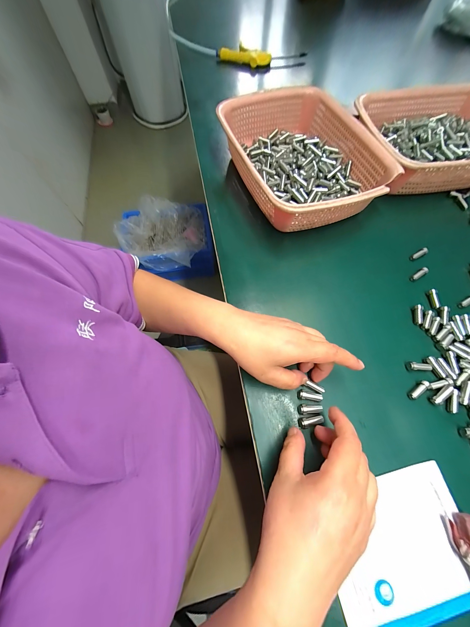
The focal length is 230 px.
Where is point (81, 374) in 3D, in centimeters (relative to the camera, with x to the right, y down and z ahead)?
(-12.0, 4.7, 17.8)

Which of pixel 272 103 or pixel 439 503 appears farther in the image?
pixel 272 103

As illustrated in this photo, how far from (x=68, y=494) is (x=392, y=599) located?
285 mm

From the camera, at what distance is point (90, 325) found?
194 millimetres

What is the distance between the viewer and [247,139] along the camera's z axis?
45.7cm

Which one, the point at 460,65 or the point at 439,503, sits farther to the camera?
the point at 460,65

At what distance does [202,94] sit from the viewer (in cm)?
64.9

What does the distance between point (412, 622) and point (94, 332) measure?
0.367 metres

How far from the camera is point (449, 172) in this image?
1.216 ft

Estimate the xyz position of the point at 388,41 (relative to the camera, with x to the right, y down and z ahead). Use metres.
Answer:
(0.637, -1.130, 0.951)

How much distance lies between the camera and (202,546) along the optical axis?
0.310 metres

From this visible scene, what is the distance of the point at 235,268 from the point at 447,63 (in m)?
1.136

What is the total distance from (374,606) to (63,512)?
0.270 meters

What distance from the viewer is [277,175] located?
400 millimetres

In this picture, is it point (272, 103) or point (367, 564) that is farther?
point (272, 103)

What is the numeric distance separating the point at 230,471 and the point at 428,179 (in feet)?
1.951

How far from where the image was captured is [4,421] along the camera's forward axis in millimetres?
133

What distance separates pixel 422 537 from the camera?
22.2 centimetres

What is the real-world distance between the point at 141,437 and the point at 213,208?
0.351m

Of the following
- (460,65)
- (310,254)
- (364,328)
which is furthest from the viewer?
(460,65)

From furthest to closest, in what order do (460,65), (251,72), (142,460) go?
(460,65), (251,72), (142,460)

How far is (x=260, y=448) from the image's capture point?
0.248 m

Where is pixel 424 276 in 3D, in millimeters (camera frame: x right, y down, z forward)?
(285, -56, 344)
